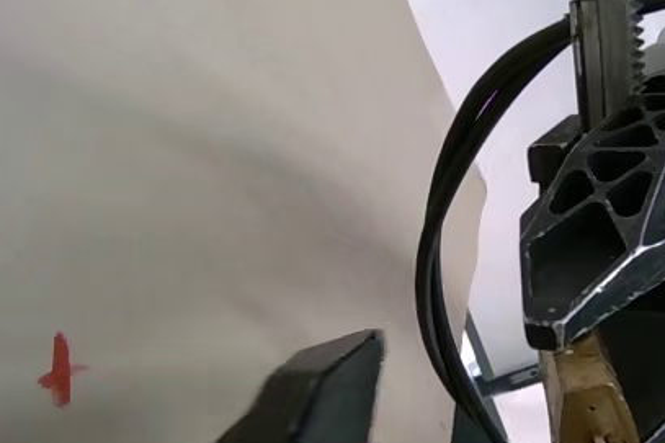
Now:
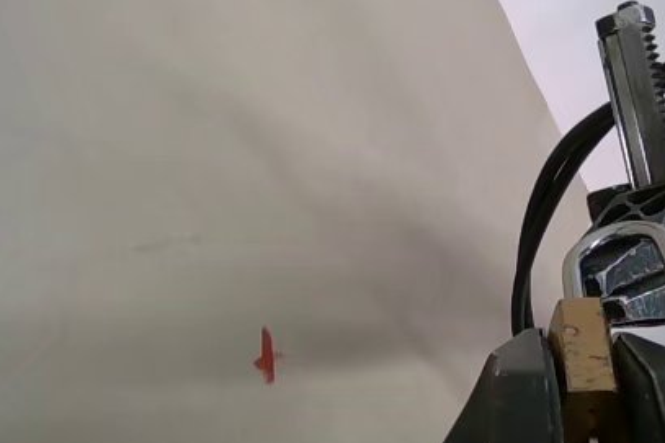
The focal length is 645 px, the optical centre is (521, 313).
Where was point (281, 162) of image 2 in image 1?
[96, 125]
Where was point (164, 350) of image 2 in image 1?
out of view
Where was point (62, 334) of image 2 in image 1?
out of view
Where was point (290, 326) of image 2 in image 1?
[96, 329]
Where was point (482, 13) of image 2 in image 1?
out of view
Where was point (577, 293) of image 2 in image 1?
moved
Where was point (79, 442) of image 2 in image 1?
out of view
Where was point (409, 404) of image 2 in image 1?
hidden
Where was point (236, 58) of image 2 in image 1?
out of view
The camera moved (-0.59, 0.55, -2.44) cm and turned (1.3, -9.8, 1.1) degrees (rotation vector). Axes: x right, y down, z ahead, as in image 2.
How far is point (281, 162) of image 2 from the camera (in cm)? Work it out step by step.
Match in image 1: (96, 125)
Lens distortion: too large to triangulate
Depth ~ 22.5 cm
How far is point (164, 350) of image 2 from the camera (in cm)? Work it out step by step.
Match in image 1: out of view, so can't triangulate
Depth ~ 15.3 cm
